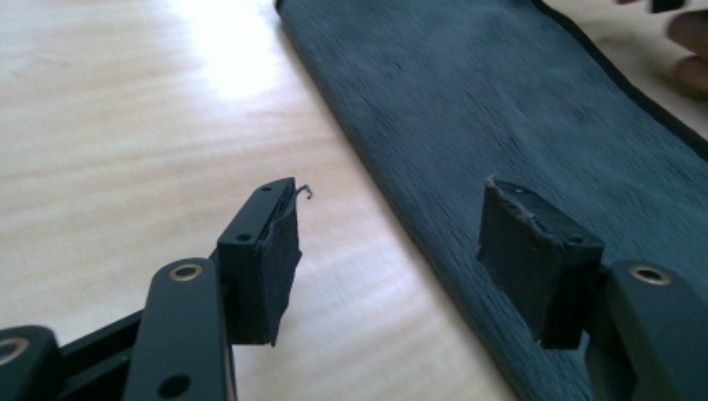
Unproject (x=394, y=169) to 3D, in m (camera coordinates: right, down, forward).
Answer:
(0.018, -0.014, 0.164)

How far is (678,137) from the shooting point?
0.700 ft

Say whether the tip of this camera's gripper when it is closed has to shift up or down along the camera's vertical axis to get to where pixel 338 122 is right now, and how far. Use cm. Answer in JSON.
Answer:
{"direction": "up", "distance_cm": 4.0}

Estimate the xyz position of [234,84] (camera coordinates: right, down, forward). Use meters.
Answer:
(-0.060, -0.058, 0.181)

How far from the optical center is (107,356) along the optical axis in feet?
0.204

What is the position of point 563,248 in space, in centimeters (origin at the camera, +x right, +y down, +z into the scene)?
(4.0, 0.9, 6.9)

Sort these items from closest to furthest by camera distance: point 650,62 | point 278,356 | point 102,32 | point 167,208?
point 278,356, point 167,208, point 102,32, point 650,62

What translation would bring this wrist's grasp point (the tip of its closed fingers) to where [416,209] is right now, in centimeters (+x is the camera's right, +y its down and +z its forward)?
(1.7, 0.2, 4.2)

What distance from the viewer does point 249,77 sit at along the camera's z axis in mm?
186

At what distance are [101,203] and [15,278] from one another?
34 mm

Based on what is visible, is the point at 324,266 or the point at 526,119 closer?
the point at 324,266

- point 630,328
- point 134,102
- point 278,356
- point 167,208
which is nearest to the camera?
point 630,328

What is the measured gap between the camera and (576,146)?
0.198m

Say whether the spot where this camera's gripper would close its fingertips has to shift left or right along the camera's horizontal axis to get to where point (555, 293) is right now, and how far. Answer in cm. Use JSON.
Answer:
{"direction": "right", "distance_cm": 3.0}

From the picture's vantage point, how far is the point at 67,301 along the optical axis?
116 millimetres

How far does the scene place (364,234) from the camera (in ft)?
0.486

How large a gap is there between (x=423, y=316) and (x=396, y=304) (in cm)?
1.1

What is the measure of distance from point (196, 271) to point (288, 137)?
0.357 feet

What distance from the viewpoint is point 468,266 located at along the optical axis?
14.3cm

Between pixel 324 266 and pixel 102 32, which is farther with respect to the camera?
pixel 102 32

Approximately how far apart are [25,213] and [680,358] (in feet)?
0.594

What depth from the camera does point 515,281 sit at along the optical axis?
3.36 inches

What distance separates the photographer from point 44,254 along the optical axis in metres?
0.122

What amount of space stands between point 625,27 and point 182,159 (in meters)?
0.342

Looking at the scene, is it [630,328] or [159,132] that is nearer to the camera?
[630,328]

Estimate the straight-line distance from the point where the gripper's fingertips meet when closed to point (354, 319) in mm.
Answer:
45

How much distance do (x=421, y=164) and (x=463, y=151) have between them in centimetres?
2.6
